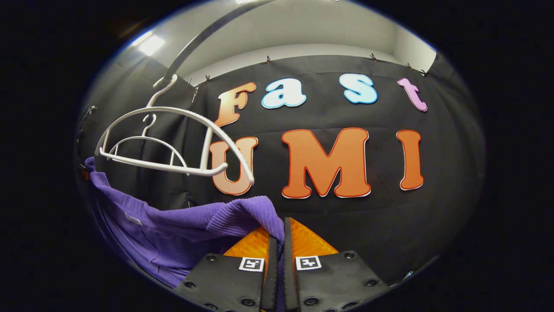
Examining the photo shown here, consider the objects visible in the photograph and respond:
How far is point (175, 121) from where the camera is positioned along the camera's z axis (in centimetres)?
76.8

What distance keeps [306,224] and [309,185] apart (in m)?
0.19

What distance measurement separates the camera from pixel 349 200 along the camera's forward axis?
481 mm

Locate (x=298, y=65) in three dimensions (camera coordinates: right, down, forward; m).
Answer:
(0.129, -0.676, 0.688)

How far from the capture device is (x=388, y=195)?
429 millimetres

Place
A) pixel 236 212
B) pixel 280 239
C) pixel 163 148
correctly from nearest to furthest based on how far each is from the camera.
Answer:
pixel 280 239 < pixel 236 212 < pixel 163 148

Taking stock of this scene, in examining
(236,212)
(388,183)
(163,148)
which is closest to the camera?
(236,212)

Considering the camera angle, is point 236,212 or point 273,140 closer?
point 236,212

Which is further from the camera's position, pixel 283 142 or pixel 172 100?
pixel 172 100

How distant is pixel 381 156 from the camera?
46.2 cm

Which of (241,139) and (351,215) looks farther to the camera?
(241,139)

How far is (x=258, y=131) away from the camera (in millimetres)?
645

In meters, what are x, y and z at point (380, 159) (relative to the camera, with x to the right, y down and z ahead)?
(0.424, -0.001, 0.461)

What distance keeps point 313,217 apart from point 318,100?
598 mm

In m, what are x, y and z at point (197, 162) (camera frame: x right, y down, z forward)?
(-0.524, 0.021, 0.793)

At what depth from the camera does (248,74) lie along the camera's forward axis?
0.79 meters

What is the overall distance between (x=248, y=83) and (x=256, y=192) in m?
0.74

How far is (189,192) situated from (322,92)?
1074 millimetres

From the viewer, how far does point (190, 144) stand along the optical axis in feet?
2.69

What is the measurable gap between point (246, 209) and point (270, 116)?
0.60 m

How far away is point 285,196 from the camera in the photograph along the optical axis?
0.56 meters

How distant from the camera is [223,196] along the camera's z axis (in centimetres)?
71.7

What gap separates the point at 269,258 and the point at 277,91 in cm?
77.7
